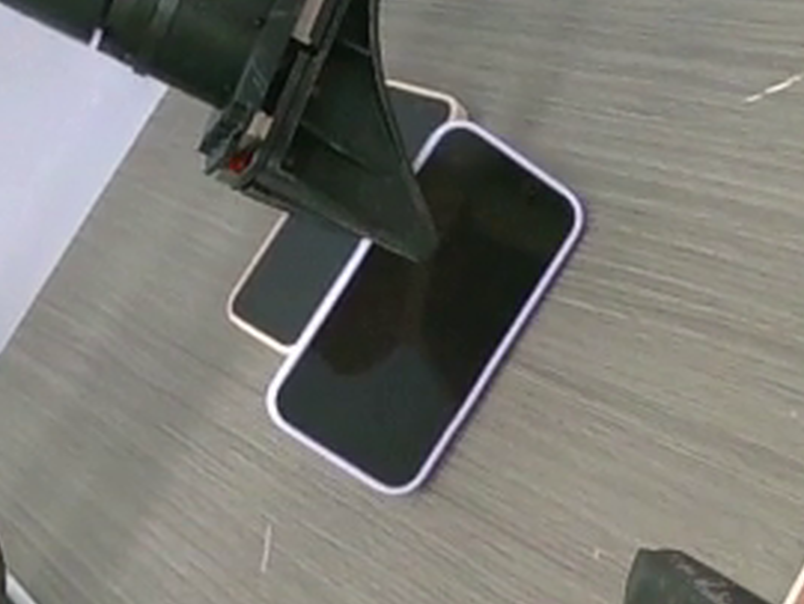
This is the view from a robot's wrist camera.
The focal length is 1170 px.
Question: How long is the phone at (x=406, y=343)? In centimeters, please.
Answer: about 16.0cm

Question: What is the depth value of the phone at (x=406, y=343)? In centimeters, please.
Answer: about 52.2cm

